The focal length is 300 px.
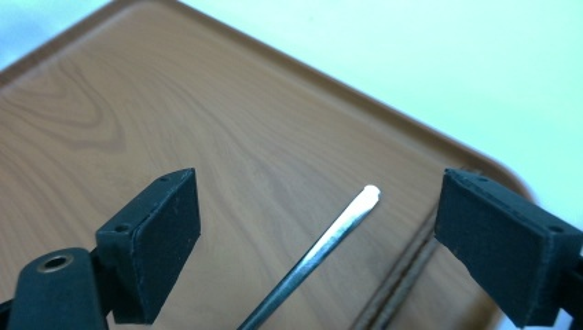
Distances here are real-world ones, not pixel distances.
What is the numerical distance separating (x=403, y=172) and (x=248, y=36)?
6.13 inches

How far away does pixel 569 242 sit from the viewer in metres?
0.061

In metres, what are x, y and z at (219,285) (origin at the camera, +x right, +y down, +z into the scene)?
(-0.036, 0.060, 0.149)

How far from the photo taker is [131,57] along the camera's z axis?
256mm

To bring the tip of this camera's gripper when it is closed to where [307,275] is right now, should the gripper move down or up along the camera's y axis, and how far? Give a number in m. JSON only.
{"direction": "down", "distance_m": 0.047}

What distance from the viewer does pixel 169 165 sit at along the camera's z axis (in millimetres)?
191

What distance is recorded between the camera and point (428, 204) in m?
0.154

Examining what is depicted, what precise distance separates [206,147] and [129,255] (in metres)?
0.136

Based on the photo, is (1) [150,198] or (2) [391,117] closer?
(1) [150,198]

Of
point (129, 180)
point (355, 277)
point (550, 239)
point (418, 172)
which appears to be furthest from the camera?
point (129, 180)

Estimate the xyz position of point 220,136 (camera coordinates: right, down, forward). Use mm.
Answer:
(-46, -18, 196)

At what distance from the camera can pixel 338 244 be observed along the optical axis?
151 millimetres

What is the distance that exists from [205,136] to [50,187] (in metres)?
0.109

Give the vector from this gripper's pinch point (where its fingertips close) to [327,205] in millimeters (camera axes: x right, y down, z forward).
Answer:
(11, 15, 49)

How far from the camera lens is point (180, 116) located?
21.2 cm

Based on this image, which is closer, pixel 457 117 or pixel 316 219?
pixel 316 219

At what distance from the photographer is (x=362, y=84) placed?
204 mm

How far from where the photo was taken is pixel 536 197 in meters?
0.150

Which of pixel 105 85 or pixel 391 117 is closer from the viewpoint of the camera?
pixel 391 117

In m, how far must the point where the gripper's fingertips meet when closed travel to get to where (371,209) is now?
0.058

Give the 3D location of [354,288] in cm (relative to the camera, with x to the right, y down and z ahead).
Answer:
(2.9, 5.8, 13.9)

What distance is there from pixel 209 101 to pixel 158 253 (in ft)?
0.520

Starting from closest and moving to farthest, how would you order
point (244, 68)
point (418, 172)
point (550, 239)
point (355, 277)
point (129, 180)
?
point (550, 239)
point (355, 277)
point (418, 172)
point (129, 180)
point (244, 68)

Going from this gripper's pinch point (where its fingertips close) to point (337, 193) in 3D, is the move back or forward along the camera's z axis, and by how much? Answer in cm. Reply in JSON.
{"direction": "forward", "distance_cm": 5.2}

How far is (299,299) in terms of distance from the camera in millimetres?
141

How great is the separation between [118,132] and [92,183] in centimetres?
4.1

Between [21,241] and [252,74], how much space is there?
0.181 meters
